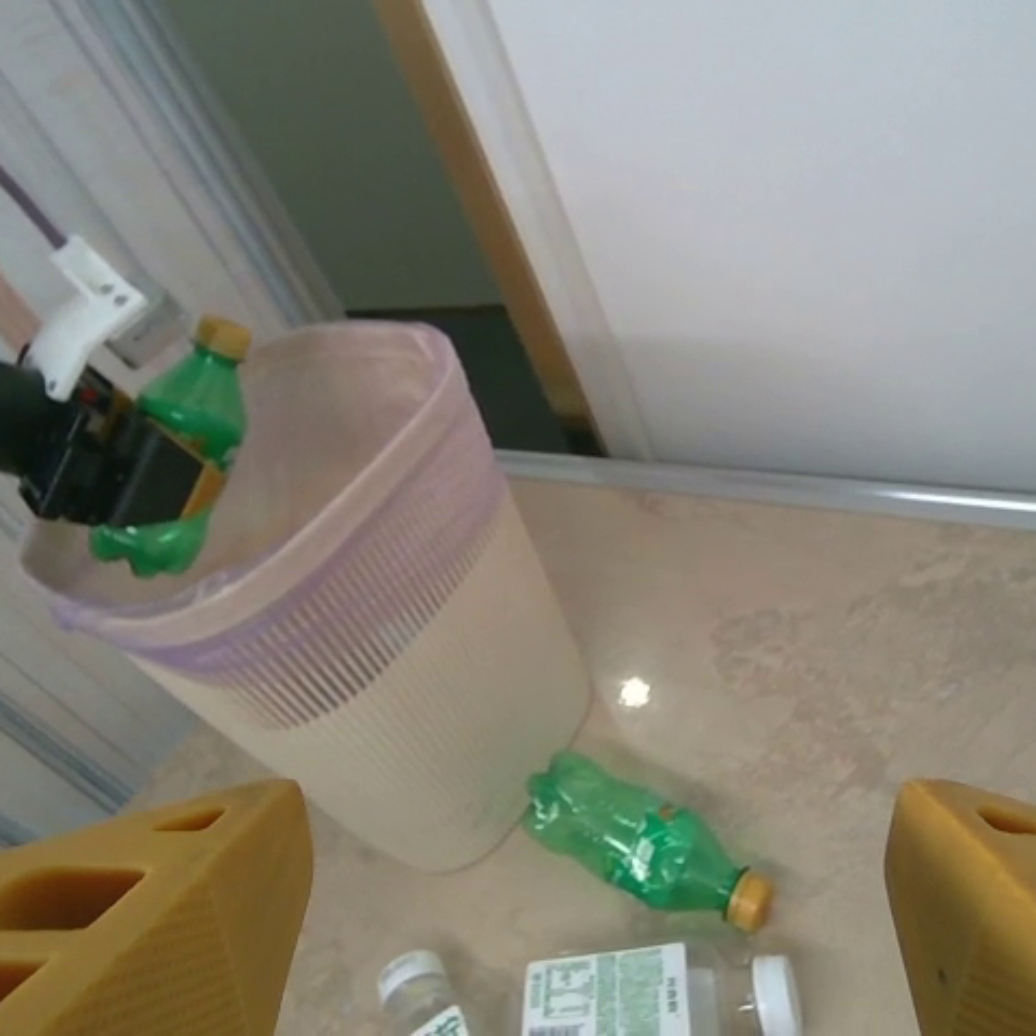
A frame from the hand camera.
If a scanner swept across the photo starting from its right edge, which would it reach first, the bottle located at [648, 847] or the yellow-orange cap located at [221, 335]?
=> the bottle
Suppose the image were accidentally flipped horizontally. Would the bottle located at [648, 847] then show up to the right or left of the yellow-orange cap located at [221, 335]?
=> left
